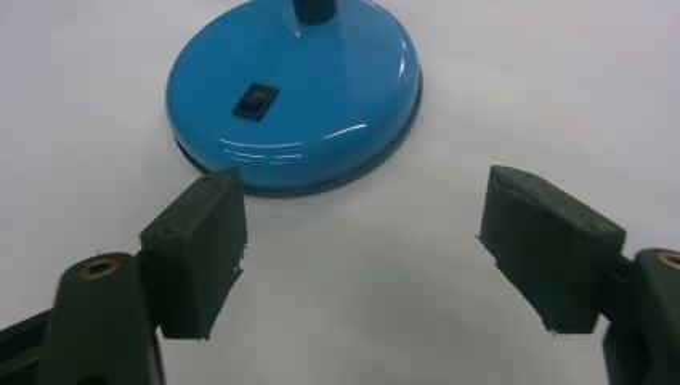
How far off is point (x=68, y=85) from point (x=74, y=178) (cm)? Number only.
8.3

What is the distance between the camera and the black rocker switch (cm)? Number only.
16.7

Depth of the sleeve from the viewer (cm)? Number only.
no sleeve in this image

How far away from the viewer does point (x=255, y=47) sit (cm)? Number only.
18.8

